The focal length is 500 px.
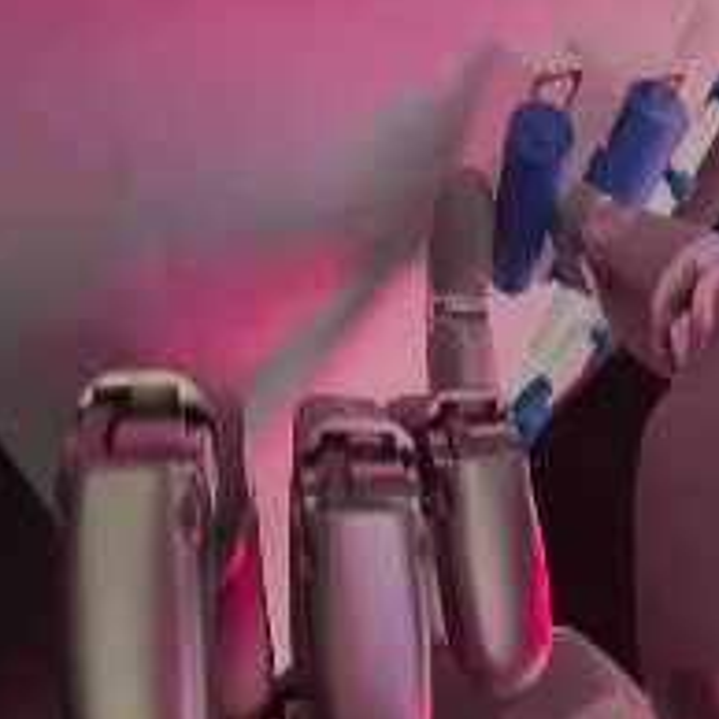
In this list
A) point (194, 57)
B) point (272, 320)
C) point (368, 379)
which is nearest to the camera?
point (194, 57)

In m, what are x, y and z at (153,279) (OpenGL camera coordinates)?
(-0.037, 0.011, -0.089)

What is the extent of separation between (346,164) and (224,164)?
0.027 meters

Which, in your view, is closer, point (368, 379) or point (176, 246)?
point (176, 246)

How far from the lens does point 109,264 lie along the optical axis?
0.081 meters

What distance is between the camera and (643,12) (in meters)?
0.124

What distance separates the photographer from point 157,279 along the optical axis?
0.293 feet

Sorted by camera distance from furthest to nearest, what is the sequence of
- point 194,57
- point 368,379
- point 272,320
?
1. point 368,379
2. point 272,320
3. point 194,57

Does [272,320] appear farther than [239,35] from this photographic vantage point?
Yes

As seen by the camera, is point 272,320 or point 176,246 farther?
point 272,320

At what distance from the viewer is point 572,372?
42.9cm

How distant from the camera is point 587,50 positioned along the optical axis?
12.1 centimetres

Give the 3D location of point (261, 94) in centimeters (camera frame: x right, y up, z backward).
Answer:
(-1.8, 3.4, -8.0)

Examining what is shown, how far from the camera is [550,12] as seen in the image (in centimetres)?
10.3

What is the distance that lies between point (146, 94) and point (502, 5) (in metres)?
0.073

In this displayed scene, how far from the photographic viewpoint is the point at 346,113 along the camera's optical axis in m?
0.092

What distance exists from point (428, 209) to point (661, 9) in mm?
100

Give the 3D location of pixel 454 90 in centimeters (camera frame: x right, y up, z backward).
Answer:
(1.9, 4.8, -10.4)

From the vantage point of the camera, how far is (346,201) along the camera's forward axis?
10.7 cm

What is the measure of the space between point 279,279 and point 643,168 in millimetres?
100

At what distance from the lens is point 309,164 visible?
95 millimetres

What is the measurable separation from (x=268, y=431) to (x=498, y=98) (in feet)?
0.305

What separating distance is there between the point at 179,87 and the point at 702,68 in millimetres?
217
